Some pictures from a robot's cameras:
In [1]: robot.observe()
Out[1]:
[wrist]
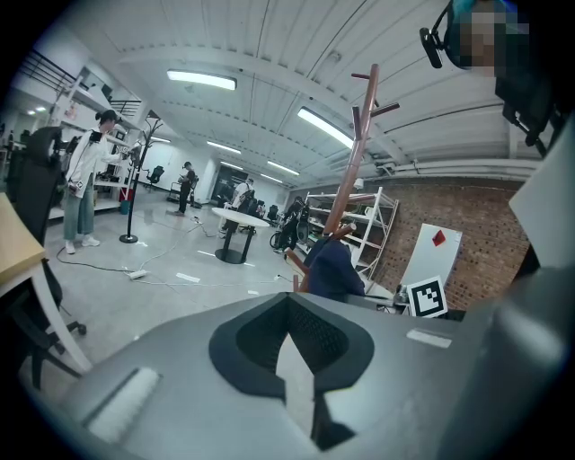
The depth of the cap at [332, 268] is 26 cm.
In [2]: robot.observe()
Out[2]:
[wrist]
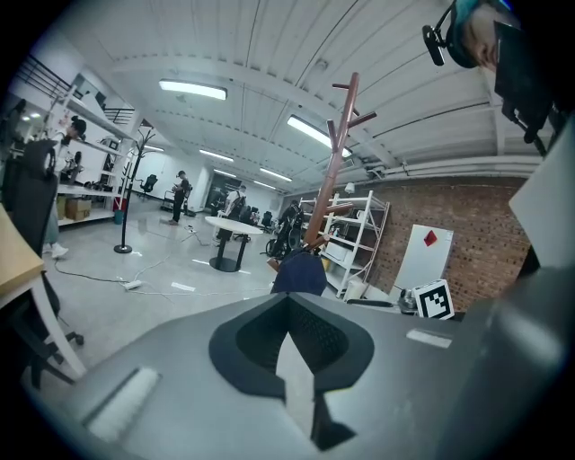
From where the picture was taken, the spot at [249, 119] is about 237 cm away.
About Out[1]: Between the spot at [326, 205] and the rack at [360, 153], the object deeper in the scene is the spot at [326, 205].
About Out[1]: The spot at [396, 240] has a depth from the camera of 214 cm.
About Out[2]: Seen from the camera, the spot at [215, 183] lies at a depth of 531 cm.
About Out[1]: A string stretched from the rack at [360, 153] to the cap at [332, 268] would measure 30 cm.
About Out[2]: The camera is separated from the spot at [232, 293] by 156 cm.
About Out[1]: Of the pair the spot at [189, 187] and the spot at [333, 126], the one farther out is the spot at [189, 187].
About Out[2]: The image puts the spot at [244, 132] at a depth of 291 cm.
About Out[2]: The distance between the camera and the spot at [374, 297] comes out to 208 cm.
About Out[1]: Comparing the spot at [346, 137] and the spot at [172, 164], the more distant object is the spot at [172, 164].
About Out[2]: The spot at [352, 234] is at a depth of 310 cm.
